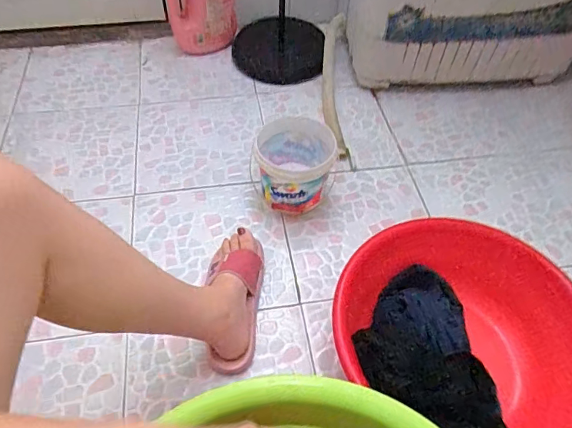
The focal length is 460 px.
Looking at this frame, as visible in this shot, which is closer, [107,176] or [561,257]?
[561,257]

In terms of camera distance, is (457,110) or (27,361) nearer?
(27,361)

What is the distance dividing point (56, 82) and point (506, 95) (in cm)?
109.1

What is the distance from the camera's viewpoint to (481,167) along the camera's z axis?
0.986 meters

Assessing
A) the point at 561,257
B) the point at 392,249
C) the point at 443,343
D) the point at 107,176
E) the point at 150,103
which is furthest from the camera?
the point at 150,103

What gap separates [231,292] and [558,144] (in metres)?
0.826

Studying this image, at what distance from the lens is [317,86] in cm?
111.2

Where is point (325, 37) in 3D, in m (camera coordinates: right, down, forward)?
(0.105, -0.467, 1.206)

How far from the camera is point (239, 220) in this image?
35.41 inches

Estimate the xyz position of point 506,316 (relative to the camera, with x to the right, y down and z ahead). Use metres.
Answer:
(0.343, 0.159, 0.707)

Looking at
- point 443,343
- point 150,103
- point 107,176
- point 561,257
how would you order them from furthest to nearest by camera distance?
point 150,103, point 107,176, point 561,257, point 443,343

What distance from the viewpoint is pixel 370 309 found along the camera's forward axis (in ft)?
2.338

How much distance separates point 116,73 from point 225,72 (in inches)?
10.48

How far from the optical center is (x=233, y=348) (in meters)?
0.695

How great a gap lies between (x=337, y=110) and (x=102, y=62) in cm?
58.9

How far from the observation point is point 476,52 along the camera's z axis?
1.048 meters

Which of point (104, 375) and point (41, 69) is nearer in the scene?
point (104, 375)

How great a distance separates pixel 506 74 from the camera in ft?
3.611

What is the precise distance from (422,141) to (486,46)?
26.0 cm

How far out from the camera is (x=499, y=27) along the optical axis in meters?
0.998

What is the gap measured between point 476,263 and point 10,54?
113.1cm

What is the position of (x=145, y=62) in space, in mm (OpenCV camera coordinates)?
(-344, -373, 1115)

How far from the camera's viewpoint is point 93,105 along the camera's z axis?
1.057 metres
